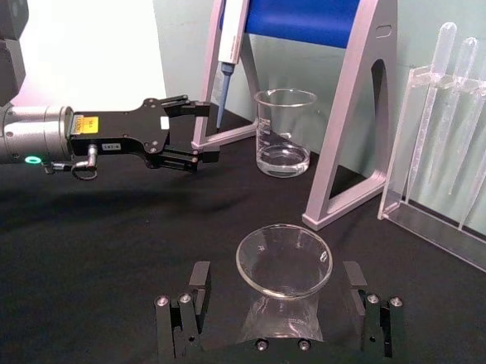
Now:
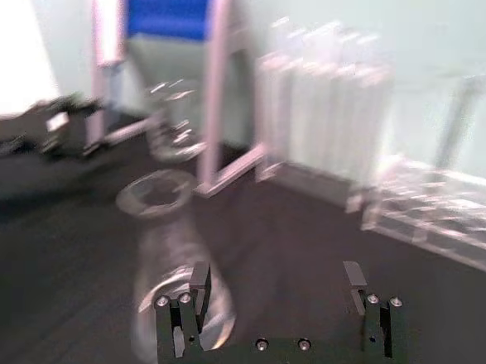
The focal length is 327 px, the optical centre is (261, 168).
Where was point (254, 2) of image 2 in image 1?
[407, 1]
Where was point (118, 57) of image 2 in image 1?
[237, 56]
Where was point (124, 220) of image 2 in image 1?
[218, 240]
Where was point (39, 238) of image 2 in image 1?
[131, 243]
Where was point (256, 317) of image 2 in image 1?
out of view
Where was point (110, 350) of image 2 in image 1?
out of view
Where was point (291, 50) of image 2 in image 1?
[457, 65]
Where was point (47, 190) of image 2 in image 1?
[147, 188]
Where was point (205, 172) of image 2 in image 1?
[316, 200]
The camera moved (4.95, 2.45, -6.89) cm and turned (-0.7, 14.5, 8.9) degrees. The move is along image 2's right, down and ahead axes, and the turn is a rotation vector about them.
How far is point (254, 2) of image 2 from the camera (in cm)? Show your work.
Match in image 1: (407, 1)
Lens distortion: small
With the camera's turn undone = (407, 1) rotated by (0.7, -14.5, -8.9) degrees = (292, -6)
Disparity in x = 292 - 254 = 38 px
Pixels from centre = 292 - 261 = 31 px
Depth = (focal length * move right - pixels from centre * move ahead) / disparity = (327 * 4.95 - 31 * (-6.89)) / 38 = (1618.65 - (-213.59)) / 38 = 1832.24 / 38 = 48.2 cm
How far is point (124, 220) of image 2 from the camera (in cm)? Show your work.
Match in image 1: (218, 240)
Lens distortion: small
With the camera's turn undone = (218, 240) rotated by (0.7, -14.5, -8.9) degrees = (142, 253)
Disparity in y = 253 - 220 = 33 px
Pixels from centre = 253 - 168 = 85 px
Depth = (focal length * move down - pixels from centre * move ahead) / disparity = (327 * 2.45 - 85 * (-6.89)) / 33 = (801.15 - (-585.65)) / 33 = 1386.8 / 33 = 42.0 cm
